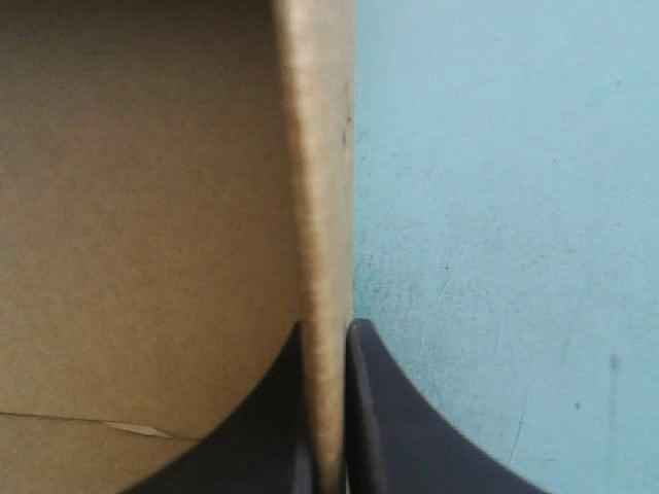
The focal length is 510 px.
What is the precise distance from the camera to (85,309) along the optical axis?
19.4 centimetres

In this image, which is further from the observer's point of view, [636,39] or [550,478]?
[636,39]

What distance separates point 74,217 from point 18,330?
0.05 metres

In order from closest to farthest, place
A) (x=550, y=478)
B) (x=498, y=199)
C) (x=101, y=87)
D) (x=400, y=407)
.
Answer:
(x=400, y=407), (x=101, y=87), (x=550, y=478), (x=498, y=199)

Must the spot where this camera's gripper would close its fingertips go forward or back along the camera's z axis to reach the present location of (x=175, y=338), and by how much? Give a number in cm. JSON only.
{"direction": "forward", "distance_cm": 7.0}

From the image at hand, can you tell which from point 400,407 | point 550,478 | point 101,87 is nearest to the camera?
point 400,407

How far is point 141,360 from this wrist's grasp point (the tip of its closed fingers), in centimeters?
10.5

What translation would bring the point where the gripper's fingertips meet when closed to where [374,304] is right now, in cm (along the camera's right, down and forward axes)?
(3.1, 2.4, 22.8)

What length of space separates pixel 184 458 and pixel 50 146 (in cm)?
15.1

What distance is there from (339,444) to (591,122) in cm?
37.6

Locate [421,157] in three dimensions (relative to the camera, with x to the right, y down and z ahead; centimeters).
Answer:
(7.1, -5.0, 38.7)

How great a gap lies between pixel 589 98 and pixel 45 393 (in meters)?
0.40

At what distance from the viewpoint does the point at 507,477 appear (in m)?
0.06

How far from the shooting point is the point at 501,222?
14.39 inches

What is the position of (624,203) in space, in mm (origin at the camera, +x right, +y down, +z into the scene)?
(211, -14, 365)

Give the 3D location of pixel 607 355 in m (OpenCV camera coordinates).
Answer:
(0.180, 0.085, 0.331)

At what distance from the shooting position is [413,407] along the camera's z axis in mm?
83

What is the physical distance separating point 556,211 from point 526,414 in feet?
0.46

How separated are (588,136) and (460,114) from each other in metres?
0.10

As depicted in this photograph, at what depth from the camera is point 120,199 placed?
0.18 m

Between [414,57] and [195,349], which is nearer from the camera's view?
[195,349]

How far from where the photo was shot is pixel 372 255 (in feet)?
1.19

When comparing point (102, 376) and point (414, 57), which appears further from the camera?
point (414, 57)

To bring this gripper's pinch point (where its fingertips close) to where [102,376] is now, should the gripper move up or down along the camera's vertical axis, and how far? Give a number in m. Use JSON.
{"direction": "down", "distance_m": 0.027}

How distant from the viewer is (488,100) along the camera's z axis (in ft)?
1.31

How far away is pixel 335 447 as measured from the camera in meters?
0.09

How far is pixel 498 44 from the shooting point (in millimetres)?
416
